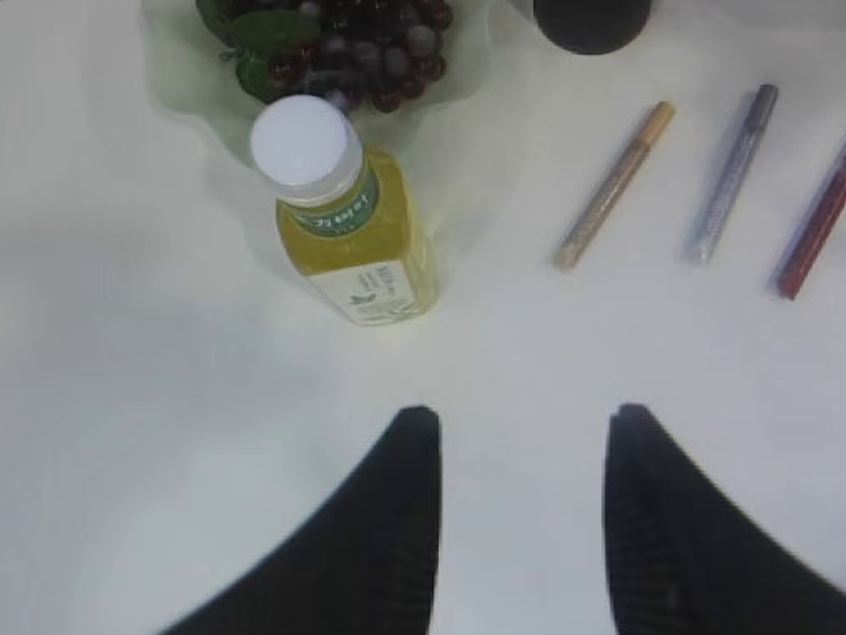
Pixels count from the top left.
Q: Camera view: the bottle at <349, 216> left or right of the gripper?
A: left
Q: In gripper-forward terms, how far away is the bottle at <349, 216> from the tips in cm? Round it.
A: 22
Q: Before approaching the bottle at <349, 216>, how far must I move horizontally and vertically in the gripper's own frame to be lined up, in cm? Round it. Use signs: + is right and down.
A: -7, 4
